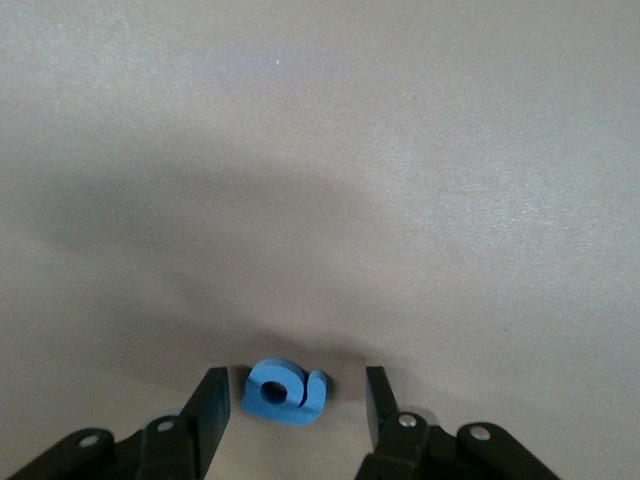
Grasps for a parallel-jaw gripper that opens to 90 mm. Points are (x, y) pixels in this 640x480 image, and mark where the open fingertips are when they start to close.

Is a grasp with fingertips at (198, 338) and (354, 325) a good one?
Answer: No

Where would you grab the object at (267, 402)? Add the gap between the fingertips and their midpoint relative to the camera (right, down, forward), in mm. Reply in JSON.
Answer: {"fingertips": [[272, 438], [299, 338]], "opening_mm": 46, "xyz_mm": [-15, 61, 159]}

